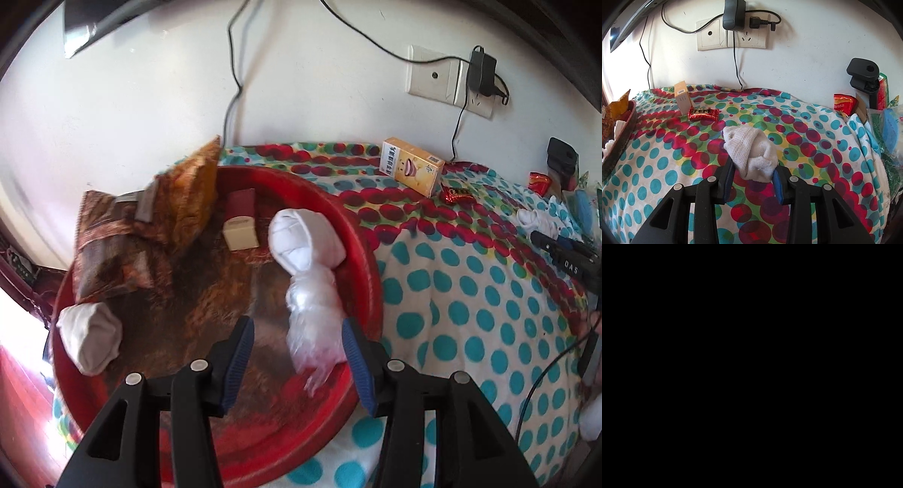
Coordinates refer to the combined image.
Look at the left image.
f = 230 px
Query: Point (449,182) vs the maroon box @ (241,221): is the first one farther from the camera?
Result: yes
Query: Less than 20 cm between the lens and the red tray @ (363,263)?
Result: yes
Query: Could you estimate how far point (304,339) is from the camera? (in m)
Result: approximately 0.128 m
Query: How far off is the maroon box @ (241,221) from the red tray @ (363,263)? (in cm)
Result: approximately 11.4 cm
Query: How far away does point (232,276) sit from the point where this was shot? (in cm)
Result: approximately 20.4 cm
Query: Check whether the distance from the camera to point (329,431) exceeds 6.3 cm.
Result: yes
